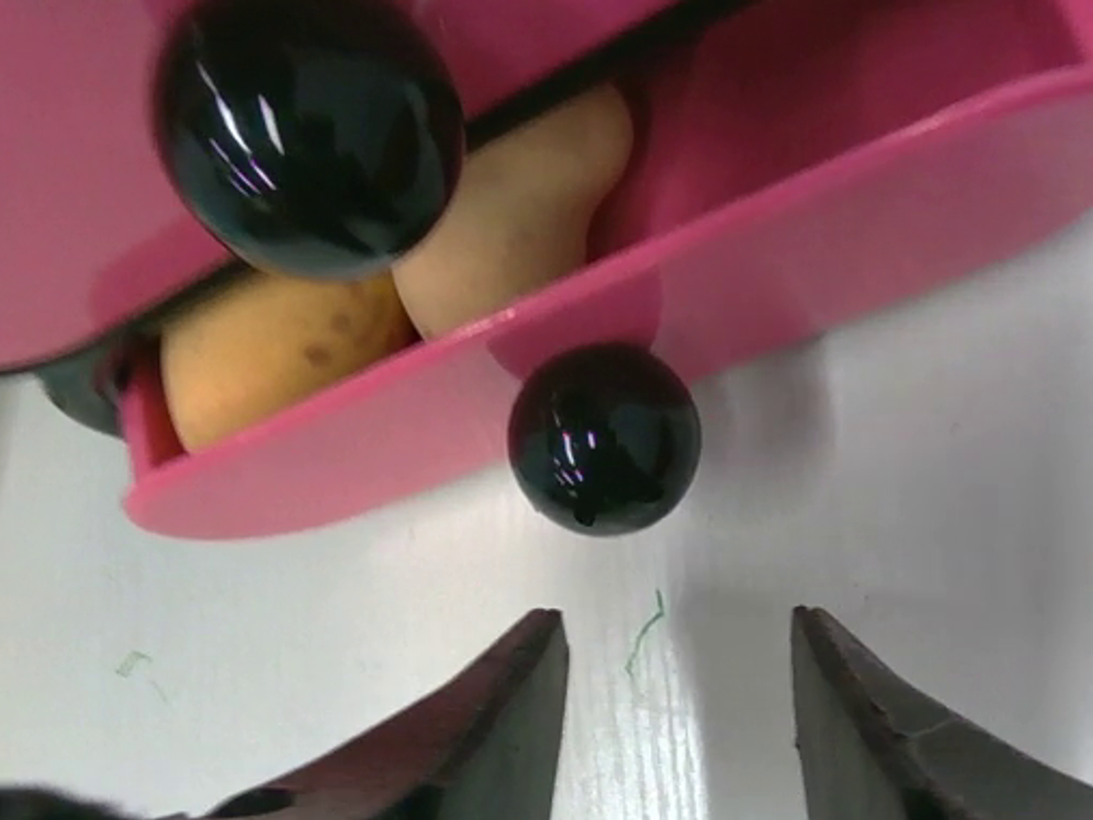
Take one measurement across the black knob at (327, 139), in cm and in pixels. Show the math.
Physical size ≈ 3.0 cm
Endpoints: (158, 139), (462, 139)
Size in the image = 462 − 158 = 304 px
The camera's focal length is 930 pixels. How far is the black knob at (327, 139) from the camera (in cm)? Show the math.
Distance = focal length × physical size / size in the image = 930 × 3.0 / 304 = 9.2 cm
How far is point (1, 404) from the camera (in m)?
0.249
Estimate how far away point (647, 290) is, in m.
0.131
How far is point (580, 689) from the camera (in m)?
0.182
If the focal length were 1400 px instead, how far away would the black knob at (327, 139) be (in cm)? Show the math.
Distance = focal length × physical size / size in the image = 1400 × 3.0 / 304 = 13.8 cm
